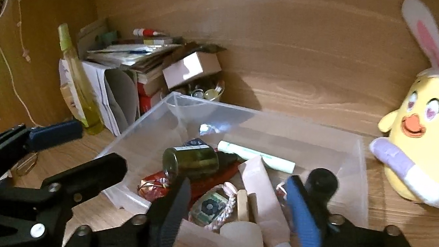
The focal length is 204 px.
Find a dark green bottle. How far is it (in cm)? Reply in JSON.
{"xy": [191, 163], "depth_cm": 20.6}
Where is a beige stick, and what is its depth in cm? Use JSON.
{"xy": [241, 209], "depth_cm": 19.2}
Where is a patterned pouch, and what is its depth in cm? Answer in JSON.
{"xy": [210, 207], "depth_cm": 20.3}
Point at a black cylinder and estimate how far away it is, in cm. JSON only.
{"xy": [322, 182], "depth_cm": 13.7}
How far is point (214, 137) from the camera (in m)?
0.30
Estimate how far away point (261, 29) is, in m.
0.29
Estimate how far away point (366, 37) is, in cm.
23.1
